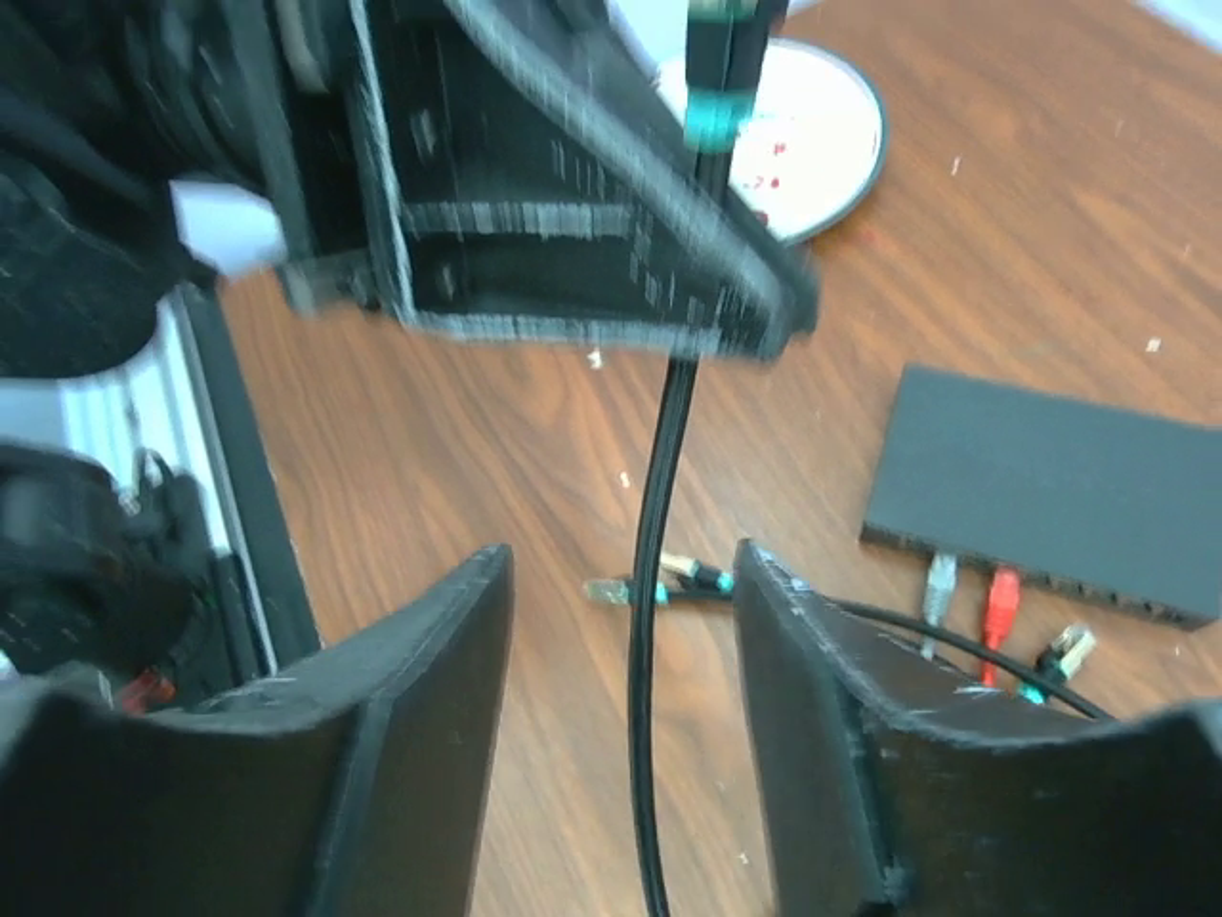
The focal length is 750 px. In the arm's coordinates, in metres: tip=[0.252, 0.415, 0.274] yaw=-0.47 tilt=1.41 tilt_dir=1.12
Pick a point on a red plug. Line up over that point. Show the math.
Red plug: pixel (1003, 593)
Going straight down, the gripper lands at: (705, 767)
Offset right in the image ~ 0.149 m
Offset up in the image ~ 0.070 m
Image right, in the arm's axes = (cos(yaw), sin(yaw)) = (cos(-0.47), sin(-0.47)) = (0.892, -0.453)
Image up, in the arm's axes = (-sin(yaw), cos(yaw)) = (0.453, 0.892)
Move = offset right * image right + offset up * image up = 0.149 * (0.892, -0.453) + 0.070 * (0.453, 0.892) = (0.165, -0.005) m
Target = tip + move = (0.252, 0.415) + (0.165, -0.005) = (0.417, 0.410) m
Length of the move = sqrt(0.165**2 + (-0.005)**2) = 0.165 m
Lined up before moving (within 0.02 m)? 0.165 >= 0.02, so no
